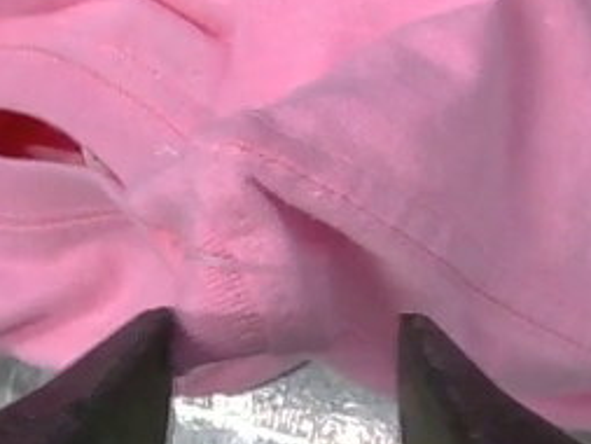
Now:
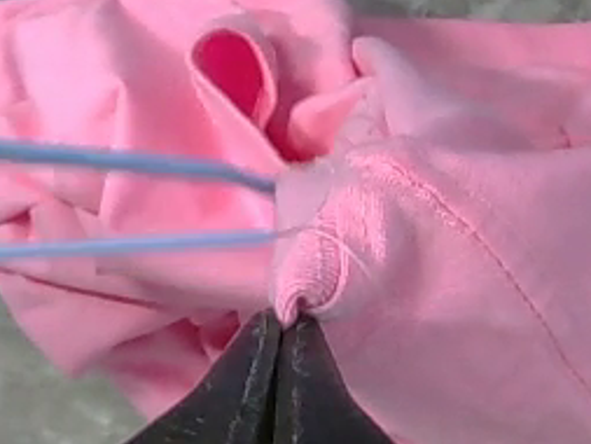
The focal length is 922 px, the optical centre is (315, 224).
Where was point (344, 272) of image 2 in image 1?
moved
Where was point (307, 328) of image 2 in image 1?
on the gripper
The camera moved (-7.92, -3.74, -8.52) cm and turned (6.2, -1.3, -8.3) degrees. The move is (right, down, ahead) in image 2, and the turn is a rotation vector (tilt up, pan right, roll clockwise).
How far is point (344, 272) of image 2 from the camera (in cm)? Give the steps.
Match in image 1: it moved, so can't triangulate
Depth by eye: about 15.2 cm
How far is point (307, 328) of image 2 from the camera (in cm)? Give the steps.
Match in image 1: it moves with the camera, so can't triangulate
Depth by eye: about 13.4 cm
